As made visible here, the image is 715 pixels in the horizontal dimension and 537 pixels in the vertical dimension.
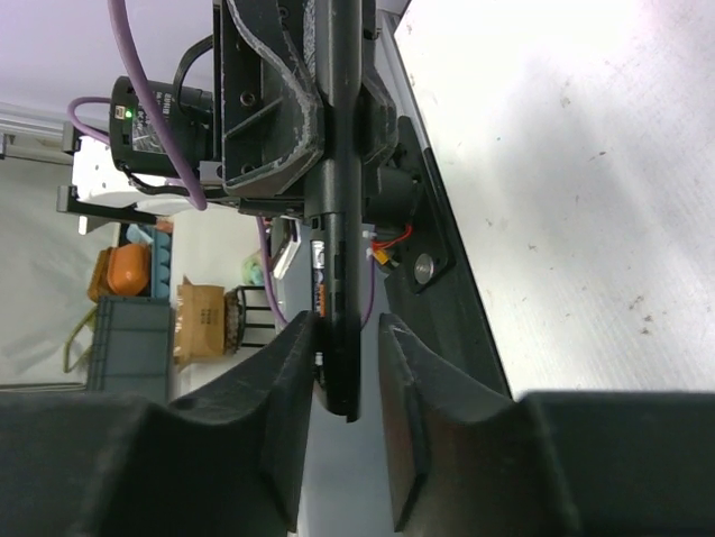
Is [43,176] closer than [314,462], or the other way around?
[314,462]

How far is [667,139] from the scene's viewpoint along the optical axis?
0.803 feet

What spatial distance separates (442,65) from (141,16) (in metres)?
0.388

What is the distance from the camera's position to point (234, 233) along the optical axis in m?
2.668

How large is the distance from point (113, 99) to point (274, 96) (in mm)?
124

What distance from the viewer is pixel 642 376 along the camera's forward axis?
24.7 cm

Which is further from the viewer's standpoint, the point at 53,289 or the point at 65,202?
the point at 53,289

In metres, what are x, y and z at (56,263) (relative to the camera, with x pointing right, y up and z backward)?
(-1.717, 0.029, -2.486)

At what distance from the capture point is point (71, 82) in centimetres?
59.8

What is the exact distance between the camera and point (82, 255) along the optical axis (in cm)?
255.3

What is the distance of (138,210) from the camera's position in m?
0.499

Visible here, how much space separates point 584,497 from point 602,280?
28.0 centimetres

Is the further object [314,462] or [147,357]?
[147,357]

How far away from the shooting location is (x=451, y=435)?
45mm

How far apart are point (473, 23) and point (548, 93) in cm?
13.7

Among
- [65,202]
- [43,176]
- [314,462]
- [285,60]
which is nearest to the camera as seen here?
[285,60]

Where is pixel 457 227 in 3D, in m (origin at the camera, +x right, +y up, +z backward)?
(0.094, 0.039, -0.416)

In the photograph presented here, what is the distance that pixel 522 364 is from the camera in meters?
0.327

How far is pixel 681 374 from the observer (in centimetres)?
23.0

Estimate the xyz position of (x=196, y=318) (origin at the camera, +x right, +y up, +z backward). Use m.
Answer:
(-0.783, -0.244, -2.149)

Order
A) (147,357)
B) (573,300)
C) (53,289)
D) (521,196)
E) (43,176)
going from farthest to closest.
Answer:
(43,176)
(53,289)
(147,357)
(521,196)
(573,300)

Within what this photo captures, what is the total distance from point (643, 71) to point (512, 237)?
0.136 meters
